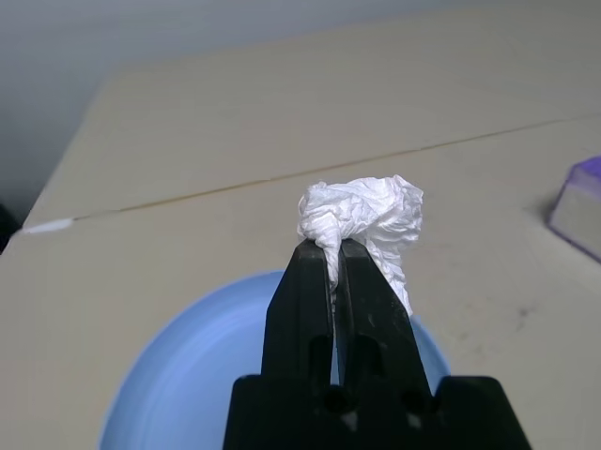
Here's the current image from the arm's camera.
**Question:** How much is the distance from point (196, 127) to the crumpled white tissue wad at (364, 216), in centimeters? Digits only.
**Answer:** 48.3

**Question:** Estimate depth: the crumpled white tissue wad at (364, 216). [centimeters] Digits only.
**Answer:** 12.3

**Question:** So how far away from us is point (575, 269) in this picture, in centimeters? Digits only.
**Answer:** 27.8

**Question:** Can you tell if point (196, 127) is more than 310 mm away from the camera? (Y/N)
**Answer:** Y.

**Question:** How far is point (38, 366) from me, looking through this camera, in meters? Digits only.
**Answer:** 0.269

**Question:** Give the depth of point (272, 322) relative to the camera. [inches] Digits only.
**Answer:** 3.4

